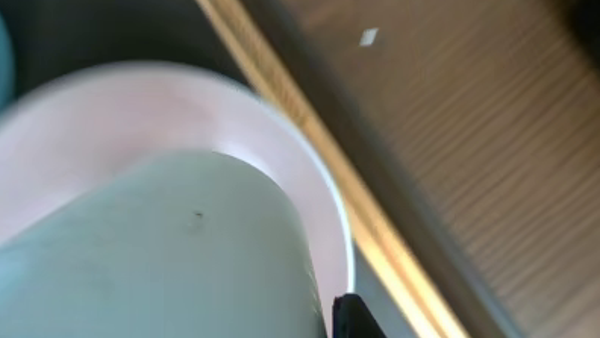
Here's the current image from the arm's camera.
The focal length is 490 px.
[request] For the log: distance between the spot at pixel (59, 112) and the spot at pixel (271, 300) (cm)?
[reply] My estimate is 10.1 centimetres.
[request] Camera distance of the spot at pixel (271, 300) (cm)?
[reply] Roughly 7.2 centimetres.
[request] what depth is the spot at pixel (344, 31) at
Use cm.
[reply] It's roughly 20.0 centimetres from the lens.
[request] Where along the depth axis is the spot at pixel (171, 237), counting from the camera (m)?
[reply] 0.076 metres, roughly.
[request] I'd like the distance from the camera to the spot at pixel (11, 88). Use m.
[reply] The depth is 0.188 metres.
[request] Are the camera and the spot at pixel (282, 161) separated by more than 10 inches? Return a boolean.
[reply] False
